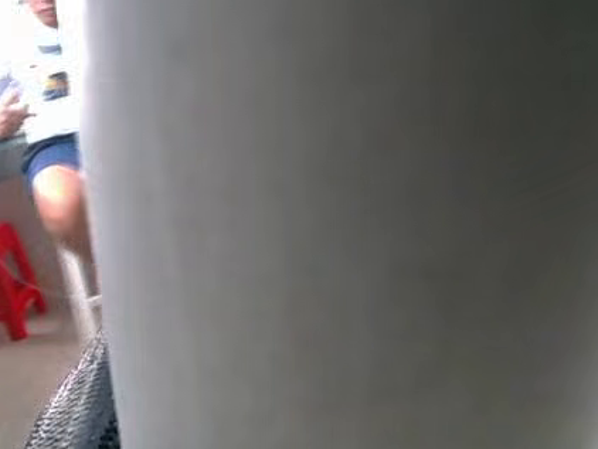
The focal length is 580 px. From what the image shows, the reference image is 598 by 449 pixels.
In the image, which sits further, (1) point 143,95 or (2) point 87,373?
(2) point 87,373

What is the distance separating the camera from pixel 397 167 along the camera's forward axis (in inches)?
1.74

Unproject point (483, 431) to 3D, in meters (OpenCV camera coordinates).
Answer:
(0.017, 0.019, 0.056)

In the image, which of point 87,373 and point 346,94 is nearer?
point 346,94

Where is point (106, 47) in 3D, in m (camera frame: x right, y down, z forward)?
(-0.016, -0.015, 0.047)

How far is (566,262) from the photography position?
0.161ft

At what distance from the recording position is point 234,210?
0.047 metres

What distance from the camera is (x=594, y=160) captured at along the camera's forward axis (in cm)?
4.6

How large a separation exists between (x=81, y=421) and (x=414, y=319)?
3.9 centimetres

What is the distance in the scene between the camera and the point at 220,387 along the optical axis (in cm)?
5.3

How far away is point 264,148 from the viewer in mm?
45

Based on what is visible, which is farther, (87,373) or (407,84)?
(87,373)

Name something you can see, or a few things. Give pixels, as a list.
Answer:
- seated person [38,63]

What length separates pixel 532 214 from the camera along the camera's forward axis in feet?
0.153

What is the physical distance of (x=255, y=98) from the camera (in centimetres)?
4.4

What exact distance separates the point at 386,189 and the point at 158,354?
2.7cm

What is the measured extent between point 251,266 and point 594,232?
28 mm
